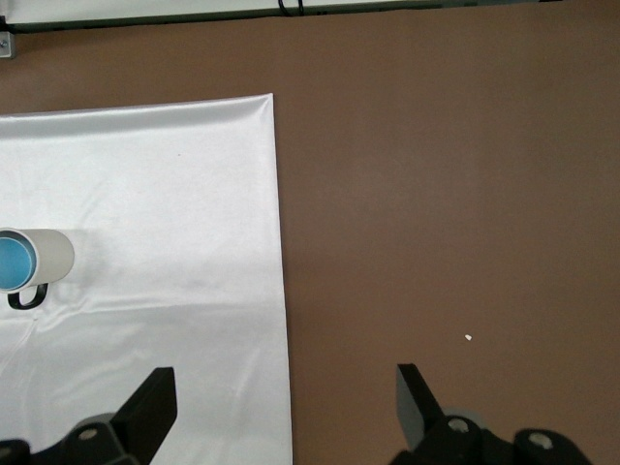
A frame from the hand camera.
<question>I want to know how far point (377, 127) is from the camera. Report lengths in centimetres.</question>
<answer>60.2 centimeters</answer>
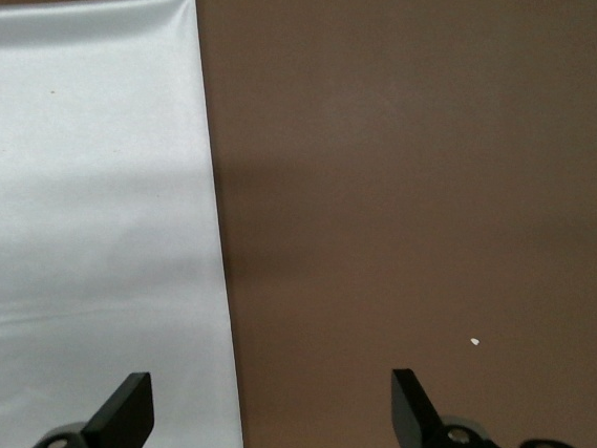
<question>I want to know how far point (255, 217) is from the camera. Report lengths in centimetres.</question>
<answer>45.9 centimeters</answer>
